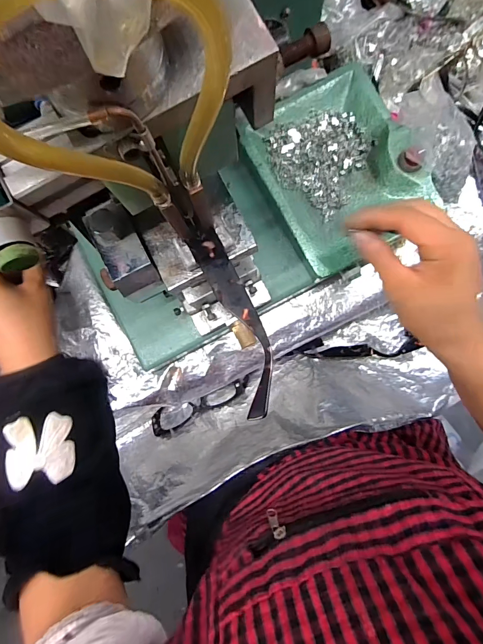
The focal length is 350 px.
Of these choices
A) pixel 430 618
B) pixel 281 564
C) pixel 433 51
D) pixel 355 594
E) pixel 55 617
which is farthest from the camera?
pixel 433 51

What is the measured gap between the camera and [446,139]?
0.413 m

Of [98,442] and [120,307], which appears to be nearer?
[98,442]

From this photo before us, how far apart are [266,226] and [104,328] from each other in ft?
0.765

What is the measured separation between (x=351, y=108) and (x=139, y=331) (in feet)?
1.140

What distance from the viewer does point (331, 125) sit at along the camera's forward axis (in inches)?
15.68

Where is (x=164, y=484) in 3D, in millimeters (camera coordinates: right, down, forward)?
(-101, 214, 468)

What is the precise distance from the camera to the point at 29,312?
0.331 m

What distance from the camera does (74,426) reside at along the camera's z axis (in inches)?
13.18

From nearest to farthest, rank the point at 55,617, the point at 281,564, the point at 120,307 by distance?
the point at 281,564, the point at 55,617, the point at 120,307

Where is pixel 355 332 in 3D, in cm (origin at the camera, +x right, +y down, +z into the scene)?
(18.0, 1.7, 56.2)

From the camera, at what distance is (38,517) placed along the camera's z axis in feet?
0.983

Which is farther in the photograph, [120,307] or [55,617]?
[120,307]

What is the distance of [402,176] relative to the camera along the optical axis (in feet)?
1.256

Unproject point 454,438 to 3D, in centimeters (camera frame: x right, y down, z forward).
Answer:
(38.9, 21.2, 64.6)

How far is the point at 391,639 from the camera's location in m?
0.188

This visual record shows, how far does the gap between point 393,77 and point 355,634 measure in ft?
1.886

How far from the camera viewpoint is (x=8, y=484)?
12.10 inches

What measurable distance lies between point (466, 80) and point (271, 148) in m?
0.305

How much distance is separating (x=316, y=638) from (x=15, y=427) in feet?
0.923

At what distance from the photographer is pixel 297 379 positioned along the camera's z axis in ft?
1.705

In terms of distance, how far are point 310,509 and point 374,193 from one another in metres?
0.326
